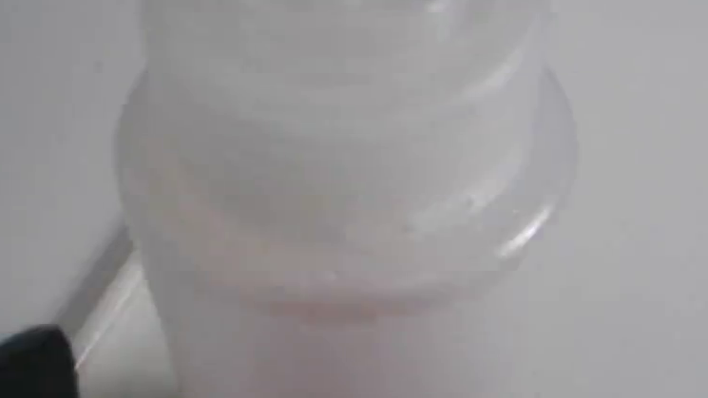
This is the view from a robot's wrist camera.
From where the camera stands, is pixel (x=626, y=6) or pixel (x=594, y=233) closer? pixel (x=594, y=233)
Tell me the distance from the viewpoint to pixel (x=129, y=270). I need it in millimetres. roughly 282mm
Could you estimate how far pixel (x=117, y=310) is from the camera? I need it in millimetres. roughly 272mm
What is the distance between pixel (x=671, y=324) and pixel (x=575, y=326), measured point to point? I need it in millimetres. roughly 32mm
What depth would a depth sensor at the camera report for pixel (x=666, y=274)? I need it in millimetres. roughly 289mm
what is distance of pixel (x=575, y=326) to the camera
I need it in millimetres. roughly 274mm
Pixel (x=671, y=324): less than 400mm from camera? Reply YES or NO. YES
